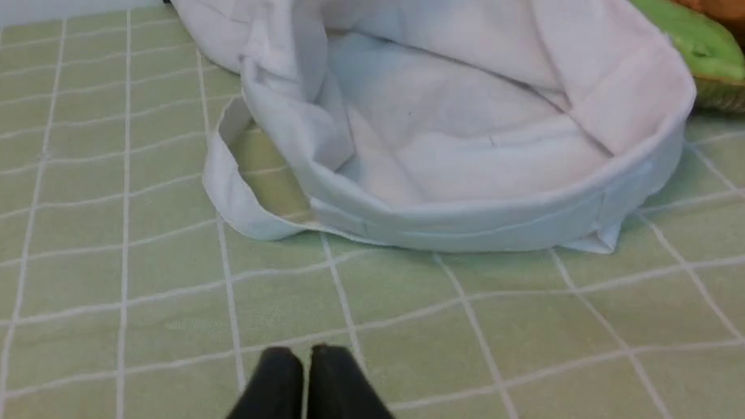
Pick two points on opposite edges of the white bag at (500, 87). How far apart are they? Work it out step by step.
Real size ≈ 19.2 cm
Edges: (242, 87), (694, 87)
Apparent size = 694 − 242 = 452 px
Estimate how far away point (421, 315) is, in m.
0.294
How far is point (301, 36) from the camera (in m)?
0.348
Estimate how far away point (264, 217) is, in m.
0.324
